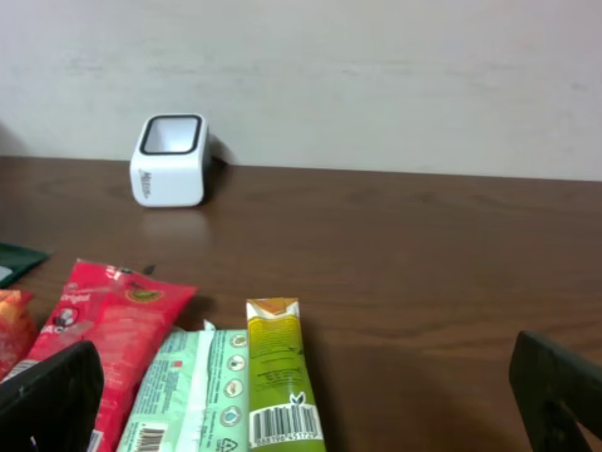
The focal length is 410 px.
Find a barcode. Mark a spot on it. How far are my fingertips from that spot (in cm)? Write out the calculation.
Where the fingertips would meet: pixel (297, 373), depth ~ 9.5 cm
Barcode: pixel (284, 422), depth ~ 19.9 cm
Ahead = object depth - fingertip depth = 19.9 - 9.5 = 10.4 cm
Right of the fingertips ~ -0.7 cm
Down from the fingertips ~ 6.3 cm
Total distance = sqrt(ahead**2 + right**2 + down**2) = sqrt(10.4**2 + (-0.7)**2 + 6.3**2) = 12.2 cm
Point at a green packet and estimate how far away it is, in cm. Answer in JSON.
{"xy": [190, 409], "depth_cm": 24.7}
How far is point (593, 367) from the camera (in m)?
0.075
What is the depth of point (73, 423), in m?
0.084
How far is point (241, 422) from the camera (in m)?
0.238
